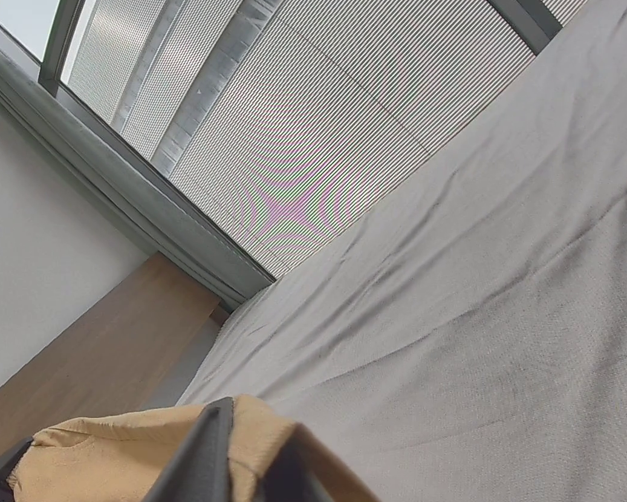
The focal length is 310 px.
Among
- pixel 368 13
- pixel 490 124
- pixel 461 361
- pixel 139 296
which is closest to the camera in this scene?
pixel 461 361

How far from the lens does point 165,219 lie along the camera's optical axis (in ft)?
4.029

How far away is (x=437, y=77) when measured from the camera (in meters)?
0.905

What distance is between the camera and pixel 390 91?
953mm

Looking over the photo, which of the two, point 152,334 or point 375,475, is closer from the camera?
point 375,475

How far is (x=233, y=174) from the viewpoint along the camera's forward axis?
3.956 ft

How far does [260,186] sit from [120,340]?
81.7 cm

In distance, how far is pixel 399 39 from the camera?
0.870 metres

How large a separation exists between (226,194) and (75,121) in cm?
81.0

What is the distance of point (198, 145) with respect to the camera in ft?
3.862

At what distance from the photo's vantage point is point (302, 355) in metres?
0.625

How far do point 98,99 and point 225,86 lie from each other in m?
0.730

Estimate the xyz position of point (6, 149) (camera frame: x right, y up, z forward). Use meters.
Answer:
(-1.505, 0.515, 1.028)

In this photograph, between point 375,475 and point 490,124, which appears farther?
point 490,124

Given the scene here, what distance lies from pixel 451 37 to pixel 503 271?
834mm

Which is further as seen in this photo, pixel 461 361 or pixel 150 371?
pixel 150 371

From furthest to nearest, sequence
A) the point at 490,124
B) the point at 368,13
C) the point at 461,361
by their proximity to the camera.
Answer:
1. the point at 368,13
2. the point at 490,124
3. the point at 461,361

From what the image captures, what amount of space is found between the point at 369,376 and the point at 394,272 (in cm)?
23.1

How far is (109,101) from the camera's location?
116.5 centimetres

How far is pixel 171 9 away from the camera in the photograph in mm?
913

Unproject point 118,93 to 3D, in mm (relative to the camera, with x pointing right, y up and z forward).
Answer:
(-853, 729, 1131)

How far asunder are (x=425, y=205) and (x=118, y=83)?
52.92 inches

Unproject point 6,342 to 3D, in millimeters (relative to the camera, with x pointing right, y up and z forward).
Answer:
(-1012, -336, 707)
